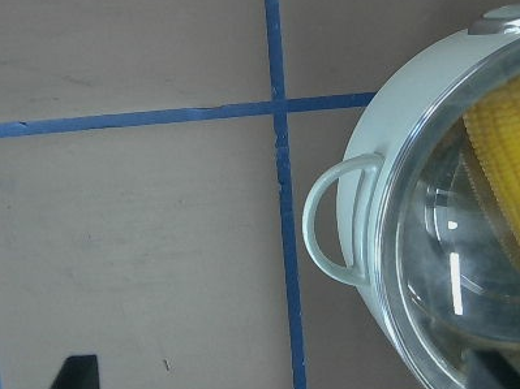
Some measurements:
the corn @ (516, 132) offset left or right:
15.2 centimeters to the right
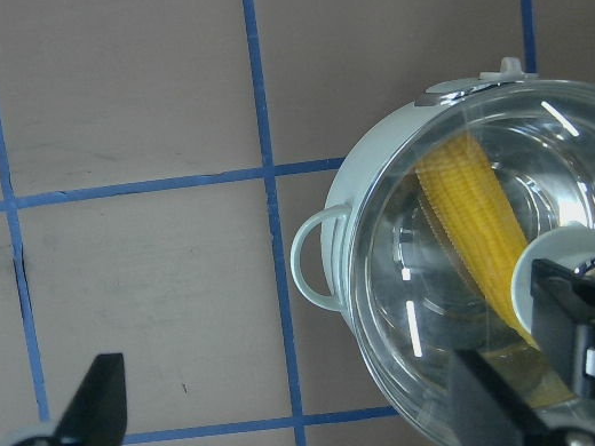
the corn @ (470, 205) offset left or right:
15.4 centimeters to the right
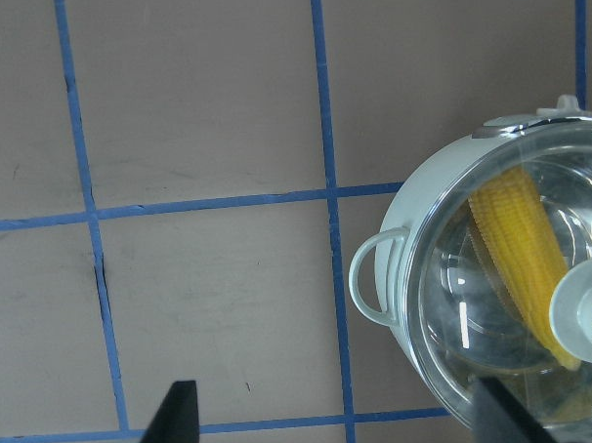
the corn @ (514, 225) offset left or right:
15.6 centimeters to the right
